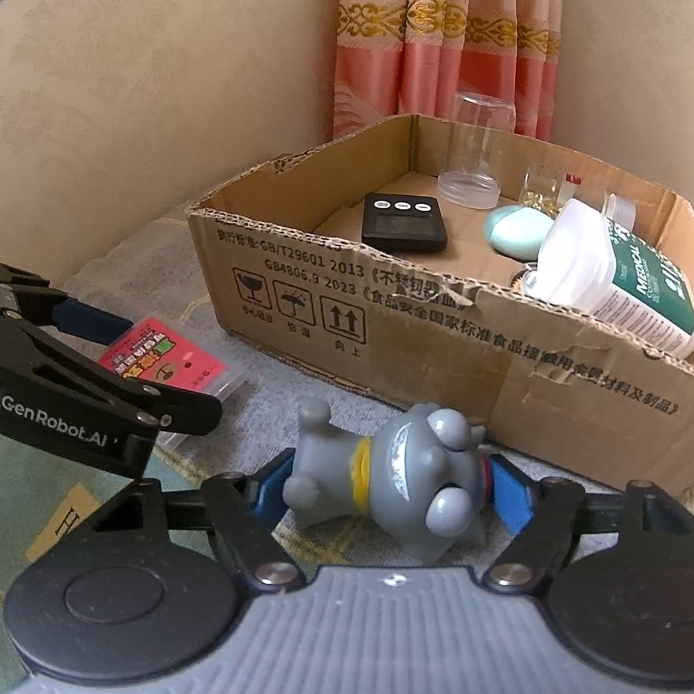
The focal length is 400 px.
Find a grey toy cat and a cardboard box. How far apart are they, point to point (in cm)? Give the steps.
Grey toy cat: at (418, 475), depth ≈ 10.8 cm
Cardboard box: at (564, 388), depth ≈ 12.8 cm
Offset in the image plane ≈ 5.6 cm
Depth offset = 12.8 - 10.8 = 2.0 cm
Distance = sqrt(offset in the image plane^2 + depth offset^2) = sqrt(5.6^2 + 2.0^2) = 5.9 cm
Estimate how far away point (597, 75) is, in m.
0.641
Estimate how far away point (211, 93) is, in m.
0.298
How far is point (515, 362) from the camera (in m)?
0.130
